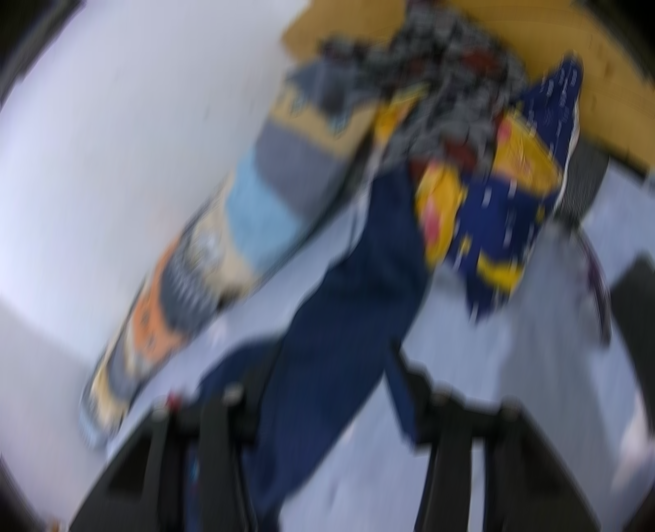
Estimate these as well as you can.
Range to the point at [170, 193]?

Roughly 0.758 m from the viewpoint.

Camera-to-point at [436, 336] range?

About 0.233 m from the camera.

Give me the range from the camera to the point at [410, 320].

Close to 0.253 m.

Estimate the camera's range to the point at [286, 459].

0.223 m.

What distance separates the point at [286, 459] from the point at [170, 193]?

It's about 0.932 m.

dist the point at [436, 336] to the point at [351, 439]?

Around 0.138 m.

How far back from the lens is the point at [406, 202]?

The point at [406, 202] sits about 0.258 m away.

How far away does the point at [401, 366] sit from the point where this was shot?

The point at [401, 366] sits about 0.091 m away.

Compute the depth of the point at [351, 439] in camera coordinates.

Approximately 0.220 m.

